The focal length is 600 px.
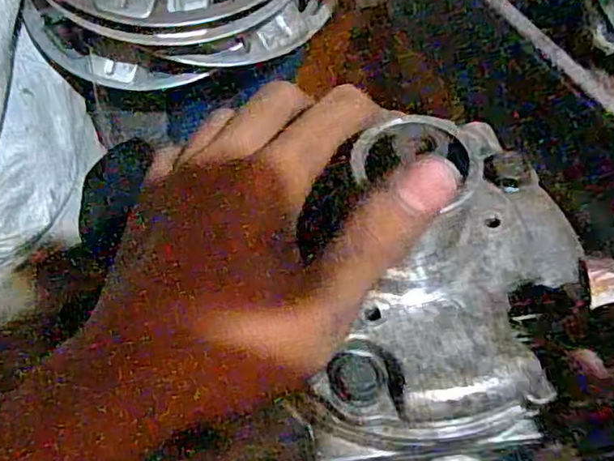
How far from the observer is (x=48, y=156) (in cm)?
71.6

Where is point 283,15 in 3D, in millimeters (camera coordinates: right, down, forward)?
(-32, -252, 701)

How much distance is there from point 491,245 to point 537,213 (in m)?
0.03

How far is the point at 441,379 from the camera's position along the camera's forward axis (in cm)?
20.4

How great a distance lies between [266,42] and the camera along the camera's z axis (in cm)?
69.7

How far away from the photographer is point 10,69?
66.1 centimetres

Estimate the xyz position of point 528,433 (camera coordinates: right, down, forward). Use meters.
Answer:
(0.075, 0.071, 0.232)

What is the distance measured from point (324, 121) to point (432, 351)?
0.09 m

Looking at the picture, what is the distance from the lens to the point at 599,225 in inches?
21.80

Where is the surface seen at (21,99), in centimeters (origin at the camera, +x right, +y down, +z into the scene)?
(-34.9, -16.2, 67.5)

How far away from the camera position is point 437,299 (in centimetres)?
21.9

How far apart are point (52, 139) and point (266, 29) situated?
30.3 cm

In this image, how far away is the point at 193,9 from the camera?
618 mm

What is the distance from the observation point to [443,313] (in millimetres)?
217

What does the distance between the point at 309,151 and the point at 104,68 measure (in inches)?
22.55

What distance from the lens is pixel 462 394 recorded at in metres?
0.20
